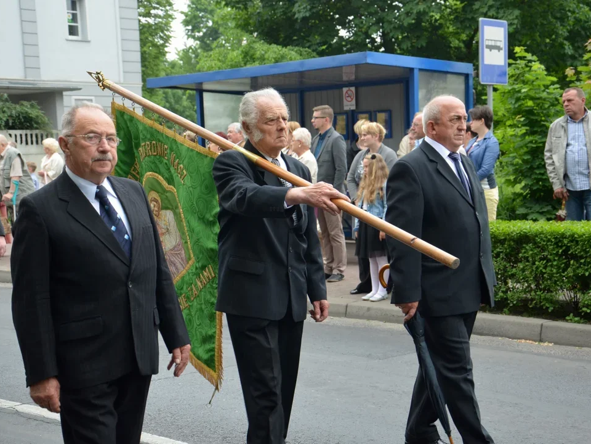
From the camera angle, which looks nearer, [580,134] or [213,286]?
[213,286]

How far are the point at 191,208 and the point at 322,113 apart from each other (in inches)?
249

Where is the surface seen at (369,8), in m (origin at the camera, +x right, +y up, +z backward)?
(2.61, 7.54, -28.65)

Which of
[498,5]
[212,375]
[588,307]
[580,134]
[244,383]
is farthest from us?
[498,5]

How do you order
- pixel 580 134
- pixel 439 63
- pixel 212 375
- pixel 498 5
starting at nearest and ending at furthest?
pixel 212 375 → pixel 580 134 → pixel 439 63 → pixel 498 5

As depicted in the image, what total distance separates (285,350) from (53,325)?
1.29 metres

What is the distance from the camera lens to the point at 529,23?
27.2 m

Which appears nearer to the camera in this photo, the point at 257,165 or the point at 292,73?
the point at 257,165

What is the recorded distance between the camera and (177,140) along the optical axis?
4813 mm

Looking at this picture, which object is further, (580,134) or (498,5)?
(498,5)

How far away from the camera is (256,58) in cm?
2754

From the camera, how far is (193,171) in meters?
4.71

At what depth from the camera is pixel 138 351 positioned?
318cm

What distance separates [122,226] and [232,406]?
2.74 m

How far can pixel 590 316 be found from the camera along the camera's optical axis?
7.31 m

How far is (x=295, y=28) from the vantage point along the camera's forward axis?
30954 mm

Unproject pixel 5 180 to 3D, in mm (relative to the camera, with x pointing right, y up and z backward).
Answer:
(-4990, 704, -13866)

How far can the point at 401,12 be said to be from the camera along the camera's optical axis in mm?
27518

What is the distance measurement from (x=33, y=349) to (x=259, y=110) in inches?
61.6

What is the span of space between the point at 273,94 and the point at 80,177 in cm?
116

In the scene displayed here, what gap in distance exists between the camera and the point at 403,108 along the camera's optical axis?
1358 centimetres

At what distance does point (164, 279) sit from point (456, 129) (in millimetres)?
1755

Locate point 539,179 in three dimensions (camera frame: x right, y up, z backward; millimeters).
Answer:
(3330, 584, -11040)
